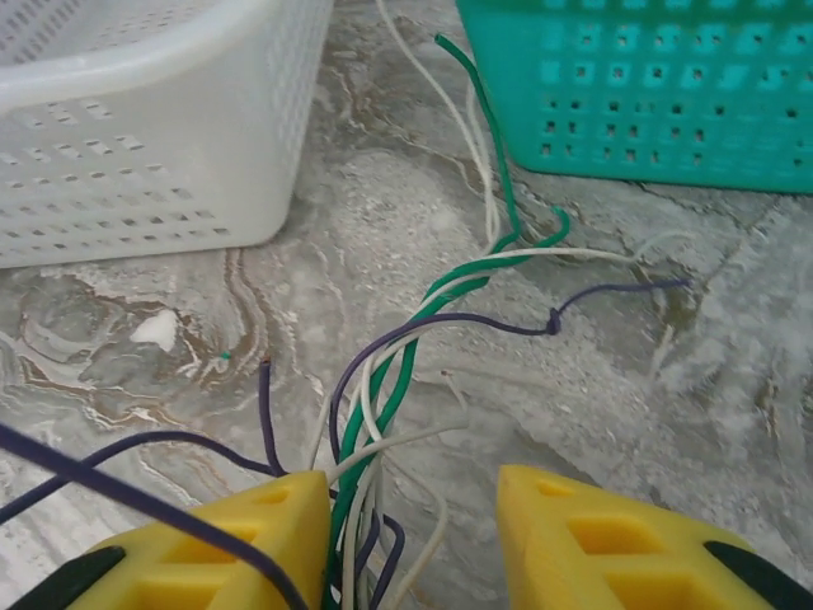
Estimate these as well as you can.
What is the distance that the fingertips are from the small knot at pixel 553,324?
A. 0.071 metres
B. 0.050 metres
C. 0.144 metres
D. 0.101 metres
D
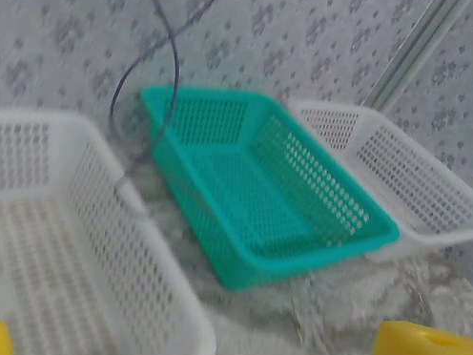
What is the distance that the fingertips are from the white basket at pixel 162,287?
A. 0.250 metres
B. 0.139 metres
A
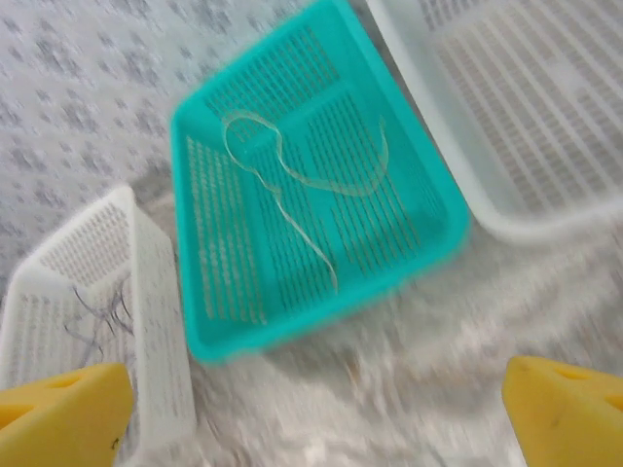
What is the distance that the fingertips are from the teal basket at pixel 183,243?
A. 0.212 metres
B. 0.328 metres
B
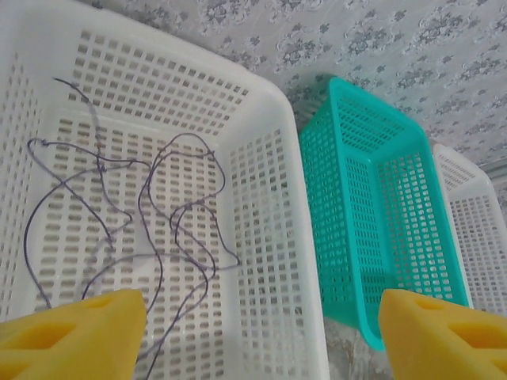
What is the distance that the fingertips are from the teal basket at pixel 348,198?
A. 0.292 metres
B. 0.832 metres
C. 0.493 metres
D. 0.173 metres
A
